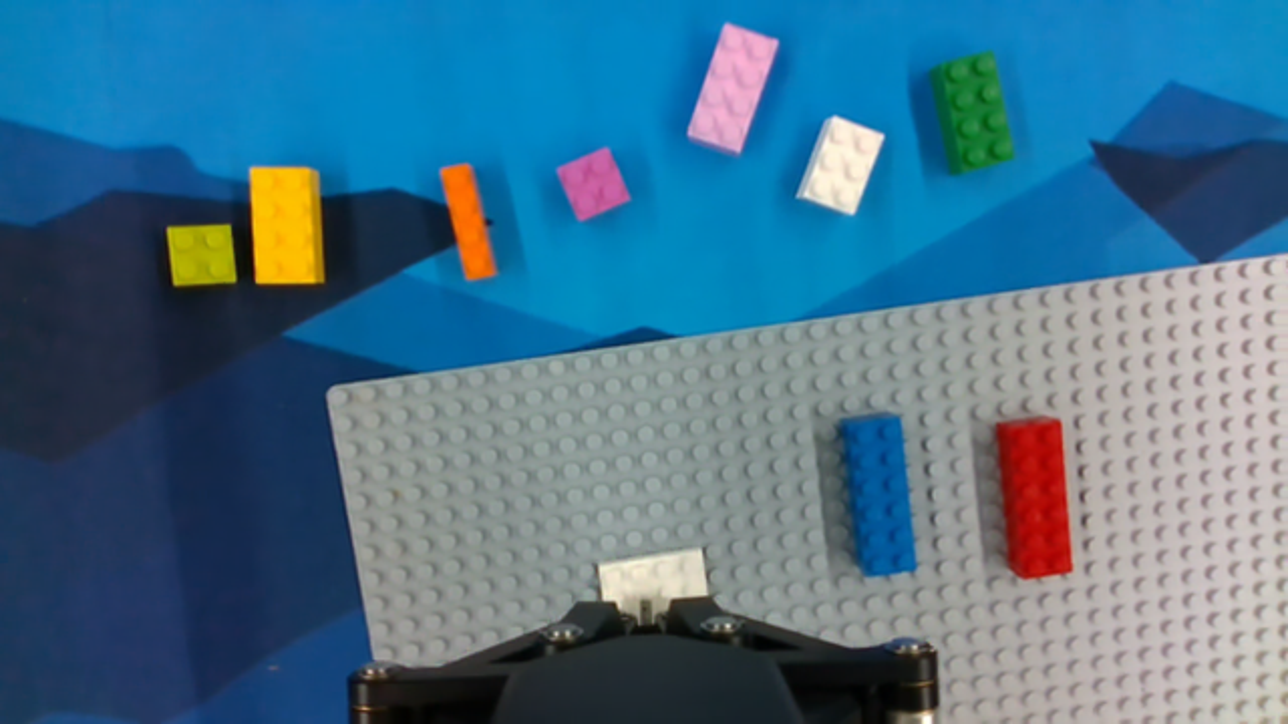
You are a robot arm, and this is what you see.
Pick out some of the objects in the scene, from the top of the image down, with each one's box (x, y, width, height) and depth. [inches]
1. pink lego brick: [688, 24, 91, 131], 10.2 in
2. dark green lego brick: [932, 52, 82, 123], 10.4 in
3. pink lego brick: [557, 149, 73, 72], 10.3 in
4. orange lego brick: [441, 165, 56, 117], 10.1 in
5. yellow lego brick: [250, 167, 76, 119], 10.1 in
6. lime green lego brick: [167, 225, 70, 63], 10.1 in
7. gray lego baseplate: [328, 257, 960, 465], 11.1 in
8. blue lego brick: [841, 414, 75, 161], 10.7 in
9. red lego brick: [996, 418, 77, 161], 10.8 in

